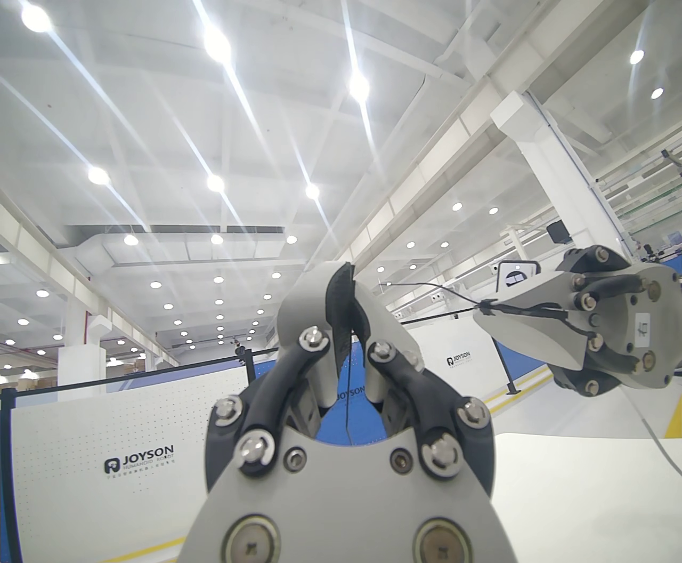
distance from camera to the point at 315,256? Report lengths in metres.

6.14

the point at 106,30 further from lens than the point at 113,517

yes

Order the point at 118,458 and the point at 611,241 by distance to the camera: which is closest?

point at 118,458

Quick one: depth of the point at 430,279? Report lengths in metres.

6.89

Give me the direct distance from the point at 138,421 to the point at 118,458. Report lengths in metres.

0.20

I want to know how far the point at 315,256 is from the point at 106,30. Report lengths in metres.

4.72

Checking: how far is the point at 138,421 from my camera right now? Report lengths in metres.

1.31

